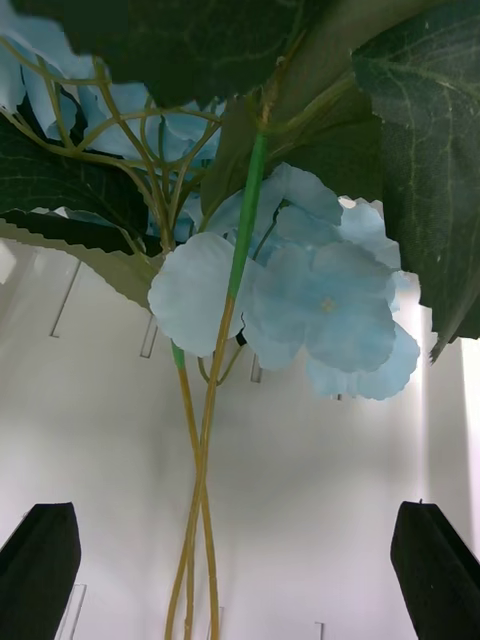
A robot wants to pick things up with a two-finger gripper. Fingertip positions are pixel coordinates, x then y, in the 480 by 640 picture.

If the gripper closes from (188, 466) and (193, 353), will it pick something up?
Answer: No

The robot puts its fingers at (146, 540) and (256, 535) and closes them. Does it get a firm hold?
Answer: No

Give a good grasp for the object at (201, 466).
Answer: [[174, 420], [230, 431]]

